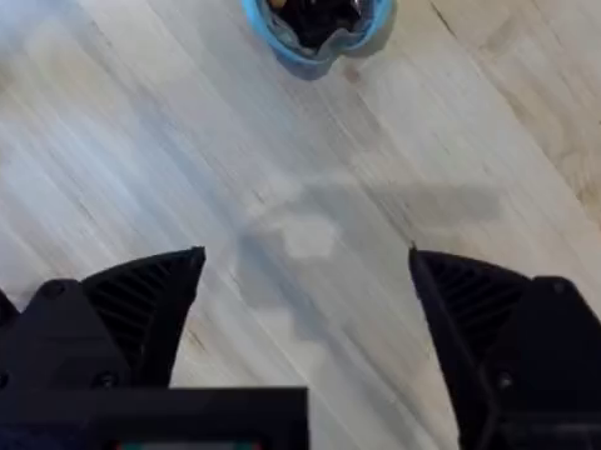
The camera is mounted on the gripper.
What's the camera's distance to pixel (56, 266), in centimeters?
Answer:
About 41.3 centimeters.
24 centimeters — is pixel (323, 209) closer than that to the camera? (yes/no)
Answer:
No.
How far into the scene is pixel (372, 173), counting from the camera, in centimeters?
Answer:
Somewhere near 38.7 centimeters.
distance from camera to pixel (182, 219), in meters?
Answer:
Roughly 0.401 meters.
